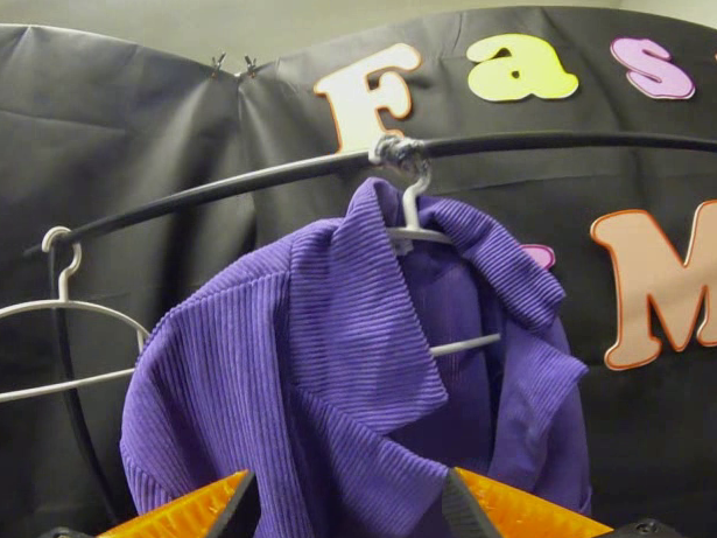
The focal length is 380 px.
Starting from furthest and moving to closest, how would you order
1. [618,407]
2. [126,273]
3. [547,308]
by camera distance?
[126,273], [618,407], [547,308]

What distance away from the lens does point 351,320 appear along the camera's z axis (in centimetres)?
17.6

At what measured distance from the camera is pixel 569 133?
0.834ft

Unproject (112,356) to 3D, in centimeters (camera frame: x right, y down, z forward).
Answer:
(-41.2, 15.5, 50.9)

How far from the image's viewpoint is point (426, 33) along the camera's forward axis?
2.297ft

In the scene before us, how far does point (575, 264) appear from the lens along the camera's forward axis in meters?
0.53

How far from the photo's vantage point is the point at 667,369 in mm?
439

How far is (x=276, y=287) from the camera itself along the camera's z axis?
0.17 metres

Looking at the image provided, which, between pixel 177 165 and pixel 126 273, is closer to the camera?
pixel 126 273

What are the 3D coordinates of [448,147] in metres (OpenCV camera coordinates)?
(0.068, -0.107, 0.267)

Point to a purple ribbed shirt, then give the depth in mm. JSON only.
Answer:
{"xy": [325, 369], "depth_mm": 171}

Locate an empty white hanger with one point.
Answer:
[11,357]

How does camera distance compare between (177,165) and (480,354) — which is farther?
(177,165)

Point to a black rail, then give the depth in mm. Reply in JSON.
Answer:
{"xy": [594, 141], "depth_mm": 252}

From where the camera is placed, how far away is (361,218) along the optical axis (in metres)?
0.18

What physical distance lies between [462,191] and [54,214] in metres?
0.70

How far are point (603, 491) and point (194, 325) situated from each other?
0.73m

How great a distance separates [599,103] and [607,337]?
480 millimetres

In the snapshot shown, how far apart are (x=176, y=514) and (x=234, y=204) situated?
2.549 ft

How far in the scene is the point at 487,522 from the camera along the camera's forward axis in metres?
0.08
